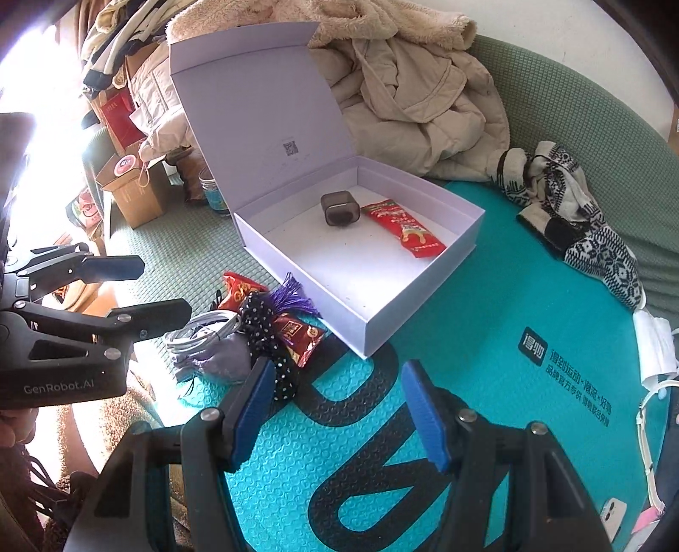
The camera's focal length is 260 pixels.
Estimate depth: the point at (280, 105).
Somewhere near 0.287 m.

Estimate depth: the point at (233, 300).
Somewhere near 0.235 m.

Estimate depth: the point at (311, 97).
Somewhere near 0.304 m.

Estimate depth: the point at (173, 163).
Somewhere near 0.407 m.

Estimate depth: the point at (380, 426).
Somewhere near 0.190 m.

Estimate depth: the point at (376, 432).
Somewhere near 0.188 m.

